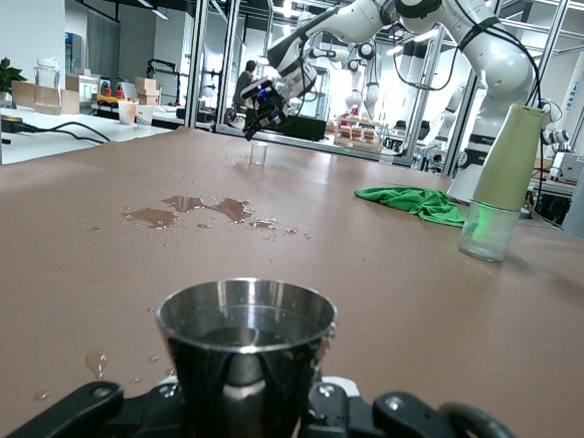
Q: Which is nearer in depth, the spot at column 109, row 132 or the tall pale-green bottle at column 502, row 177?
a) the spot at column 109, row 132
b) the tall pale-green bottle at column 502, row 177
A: b
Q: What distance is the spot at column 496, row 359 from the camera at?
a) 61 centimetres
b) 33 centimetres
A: b
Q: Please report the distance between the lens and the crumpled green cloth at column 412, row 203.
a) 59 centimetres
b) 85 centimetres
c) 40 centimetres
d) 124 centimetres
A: b
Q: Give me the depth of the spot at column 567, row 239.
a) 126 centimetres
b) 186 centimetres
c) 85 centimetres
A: c
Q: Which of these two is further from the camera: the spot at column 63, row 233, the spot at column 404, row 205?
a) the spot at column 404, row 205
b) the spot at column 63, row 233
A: a
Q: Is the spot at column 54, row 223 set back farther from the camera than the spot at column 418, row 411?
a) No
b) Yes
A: b
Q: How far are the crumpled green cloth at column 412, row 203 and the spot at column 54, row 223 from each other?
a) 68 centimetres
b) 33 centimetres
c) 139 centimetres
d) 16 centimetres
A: a
